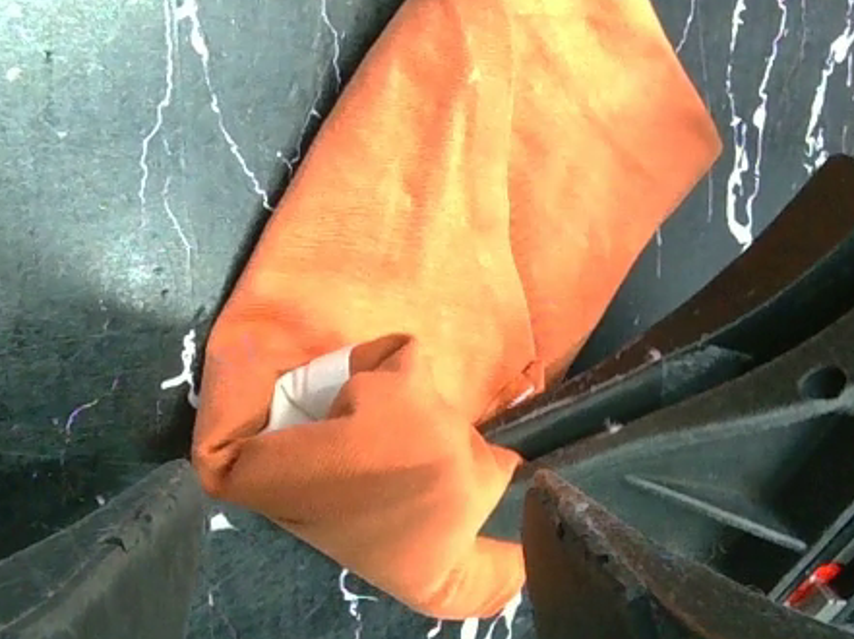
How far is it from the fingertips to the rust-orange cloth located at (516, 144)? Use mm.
95 millimetres

